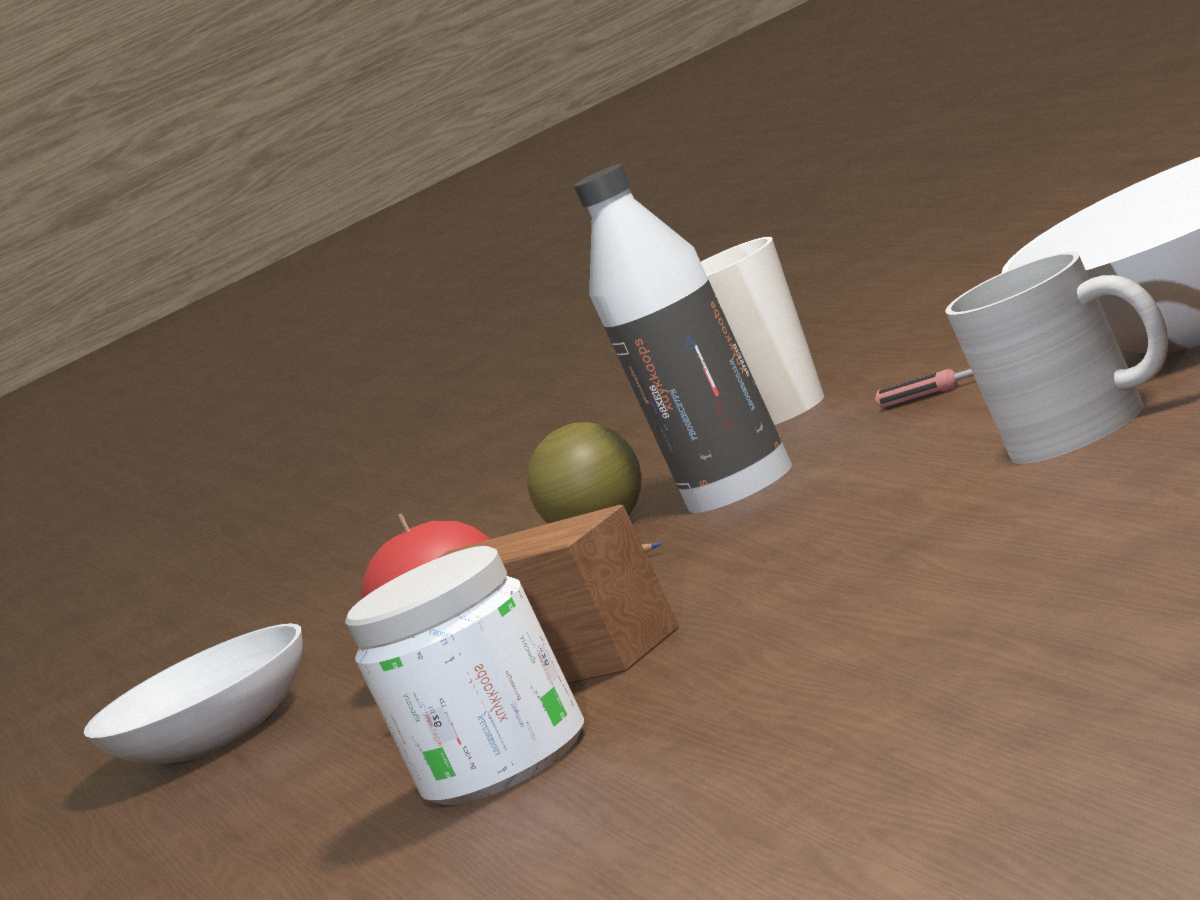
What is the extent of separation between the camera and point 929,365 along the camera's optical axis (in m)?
2.11

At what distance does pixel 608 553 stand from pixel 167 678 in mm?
408

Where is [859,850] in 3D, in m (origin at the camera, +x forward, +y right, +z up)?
(1.331, 0.098, -0.151)

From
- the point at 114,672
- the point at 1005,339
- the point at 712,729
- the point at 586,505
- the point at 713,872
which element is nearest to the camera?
the point at 713,872

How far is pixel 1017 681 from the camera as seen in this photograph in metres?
1.44

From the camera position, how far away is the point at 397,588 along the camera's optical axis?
5.440ft

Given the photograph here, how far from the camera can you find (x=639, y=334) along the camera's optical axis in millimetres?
1975

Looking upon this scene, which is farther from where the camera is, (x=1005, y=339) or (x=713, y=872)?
(x=1005, y=339)

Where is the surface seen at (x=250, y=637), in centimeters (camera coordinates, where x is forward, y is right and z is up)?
(204.8, -20.2, -10.9)

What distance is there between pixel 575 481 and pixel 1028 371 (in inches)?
14.09

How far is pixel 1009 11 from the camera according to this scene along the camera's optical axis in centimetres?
357.4

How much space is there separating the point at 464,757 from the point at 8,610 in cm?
120.4

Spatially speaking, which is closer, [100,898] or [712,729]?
[712,729]

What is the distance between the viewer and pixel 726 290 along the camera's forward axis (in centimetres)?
211.6

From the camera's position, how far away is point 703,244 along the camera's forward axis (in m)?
2.98

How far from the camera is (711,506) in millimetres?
1996

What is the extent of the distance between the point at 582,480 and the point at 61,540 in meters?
1.06
